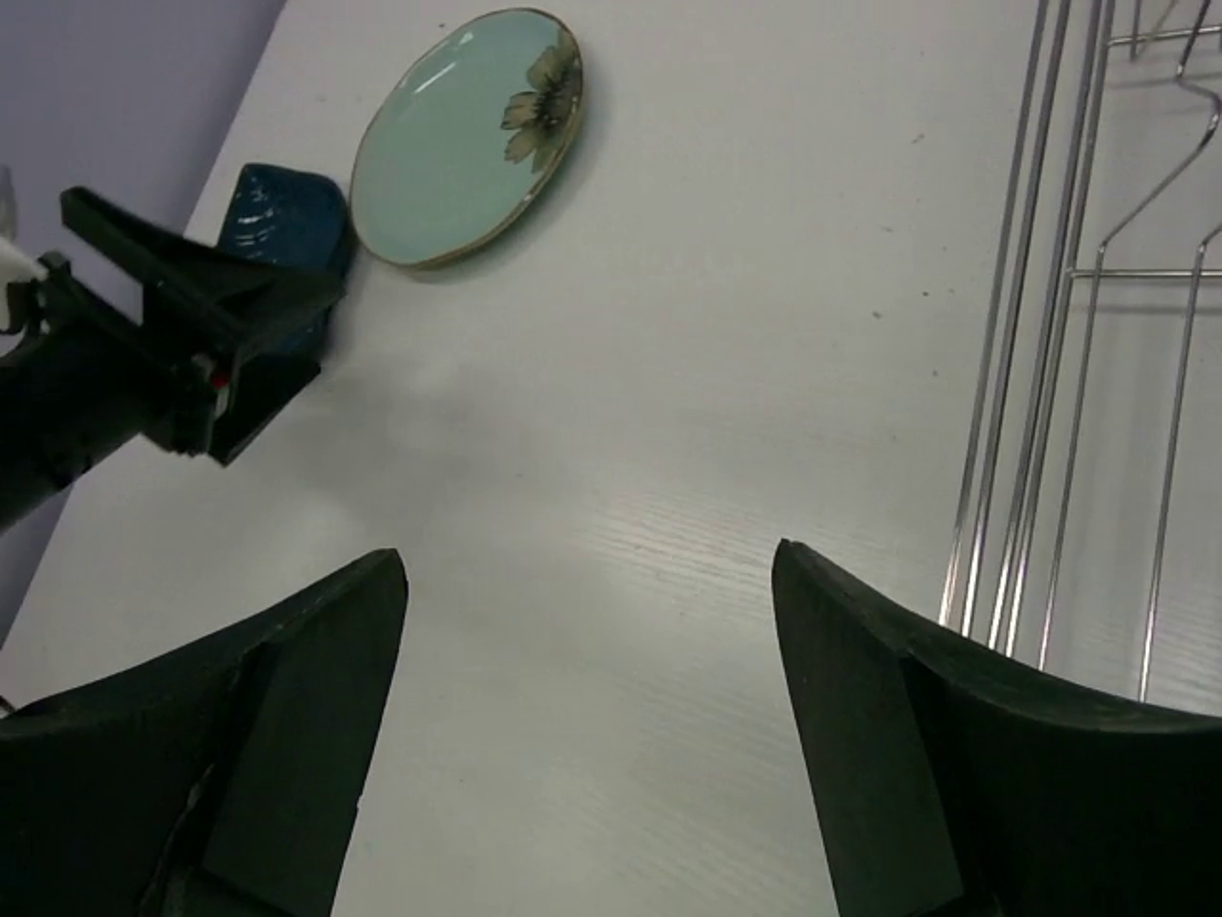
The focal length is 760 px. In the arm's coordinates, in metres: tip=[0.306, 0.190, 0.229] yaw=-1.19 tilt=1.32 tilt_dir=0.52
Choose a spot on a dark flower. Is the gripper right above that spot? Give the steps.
Dark flower: pixel (537, 113)
Where the gripper would land: (833, 681)
Gap right in the image ≈ -0.141 m
Gap up in the image ≈ 0.370 m
Image right, in the arm's axes = (cos(yaw), sin(yaw)) = (cos(-1.19), sin(-1.19)) = (0.372, -0.928)
Image up, in the arm's axes = (-sin(yaw), cos(yaw)) = (0.928, 0.372)
Move = gap right × image right + gap up × image up = -0.141 × (0.372, -0.928) + 0.370 × (0.928, 0.372) = (0.291, 0.268) m
New position = tip + move = (0.306, 0.190) + (0.291, 0.268) = (0.597, 0.458) m
Distance to move = √(0.291² + 0.268²) = 0.396 m
Lined up (within 0.02 m)? 0.396 ≥ 0.02, so no
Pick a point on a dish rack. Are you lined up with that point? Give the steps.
Dish rack: pixel (1083, 574)
Where the gripper would land: (833, 681)
Gap right in the image ≈ 0.097 m
Gap up in the image ≈ 0.031 m
Image right, in the arm's axes = (cos(yaw), sin(yaw)) = (cos(-1.19), sin(-1.19)) = (0.372, -0.928)
Image up, in the arm's axes = (-sin(yaw), cos(yaw)) = (0.928, 0.372)
Move = gap right × image right + gap up × image up = 0.097 × (0.372, -0.928) + 0.031 × (0.928, 0.372) = (0.065, -0.078) m
New position = tip + move = (0.306, 0.190) + (0.065, -0.078) = (0.371, 0.112) m
Distance to move = √(0.065² + (-0.078)²) = 0.102 m
Lined up (within 0.02 m)? 0.102 ≥ 0.02, so no
